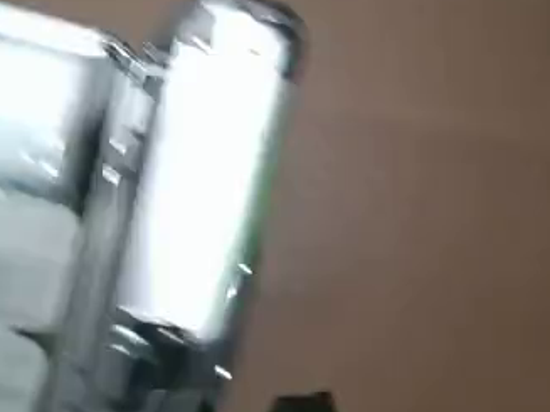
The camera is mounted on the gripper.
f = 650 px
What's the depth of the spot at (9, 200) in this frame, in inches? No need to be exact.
14 in.
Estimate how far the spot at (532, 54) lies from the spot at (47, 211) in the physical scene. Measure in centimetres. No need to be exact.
40 cm.
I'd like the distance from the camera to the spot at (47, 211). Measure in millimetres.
367 mm.
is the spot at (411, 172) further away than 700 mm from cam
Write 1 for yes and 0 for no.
0
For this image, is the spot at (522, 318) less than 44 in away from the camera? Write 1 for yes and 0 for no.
1
